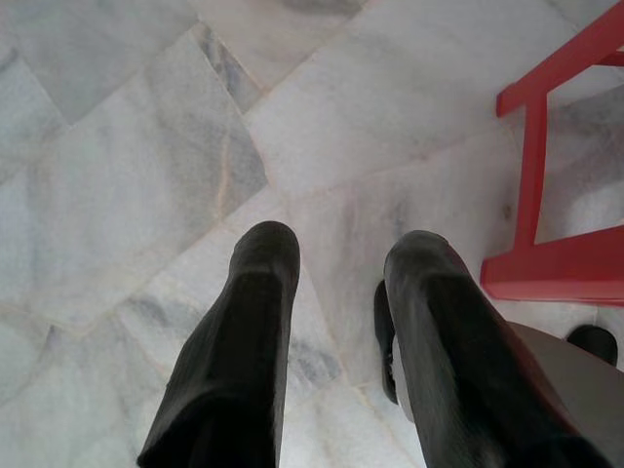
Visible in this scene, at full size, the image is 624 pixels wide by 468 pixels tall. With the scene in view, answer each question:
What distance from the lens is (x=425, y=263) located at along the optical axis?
8.2cm

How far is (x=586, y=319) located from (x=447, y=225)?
25.2 cm

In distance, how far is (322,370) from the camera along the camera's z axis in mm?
640

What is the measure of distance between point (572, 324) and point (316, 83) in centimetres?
56.5

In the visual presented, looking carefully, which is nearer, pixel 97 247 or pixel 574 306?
pixel 574 306

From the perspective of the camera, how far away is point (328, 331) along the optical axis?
0.64 metres

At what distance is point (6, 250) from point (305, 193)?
1.906ft

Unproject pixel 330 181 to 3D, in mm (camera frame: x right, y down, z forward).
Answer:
(25, -87, 661)

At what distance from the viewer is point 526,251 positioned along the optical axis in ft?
1.62

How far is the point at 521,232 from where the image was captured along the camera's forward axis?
51.4 cm

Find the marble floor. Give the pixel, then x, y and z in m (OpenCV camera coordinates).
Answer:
[116,146], at (-0.364, -0.160, 0.720)

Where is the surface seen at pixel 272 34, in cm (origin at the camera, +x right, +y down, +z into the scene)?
(-7.5, -35.3, 69.4)

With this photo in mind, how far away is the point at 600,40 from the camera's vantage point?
402 millimetres

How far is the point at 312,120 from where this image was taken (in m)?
0.67

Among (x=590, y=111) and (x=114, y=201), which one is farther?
(x=114, y=201)

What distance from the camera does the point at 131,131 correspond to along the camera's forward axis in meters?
0.72

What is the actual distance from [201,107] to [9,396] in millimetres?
634
